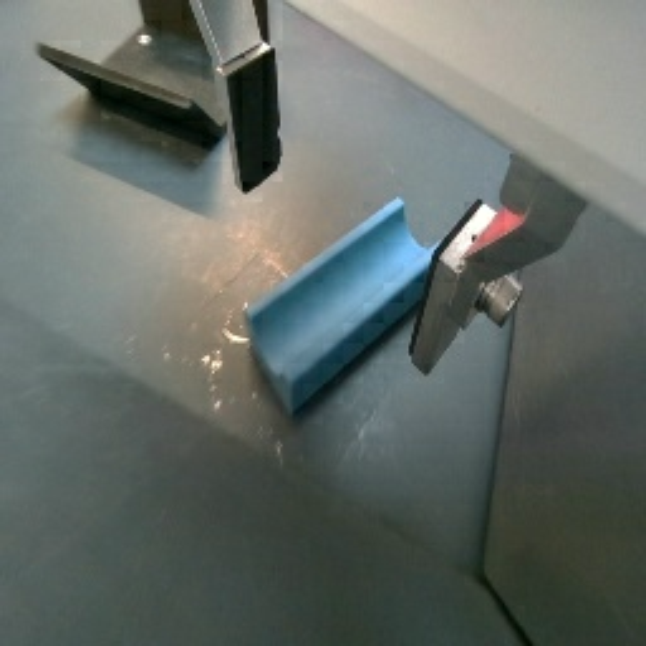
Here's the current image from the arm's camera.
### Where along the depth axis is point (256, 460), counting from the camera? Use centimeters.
The camera is 15.6 centimeters from point (256, 460).

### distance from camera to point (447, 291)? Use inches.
Estimated at 4.1 inches.

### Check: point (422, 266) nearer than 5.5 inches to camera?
No.

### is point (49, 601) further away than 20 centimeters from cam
No.

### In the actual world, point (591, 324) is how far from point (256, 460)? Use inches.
approx 5.8 inches

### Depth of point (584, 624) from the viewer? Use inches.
About 4.6 inches from the camera.

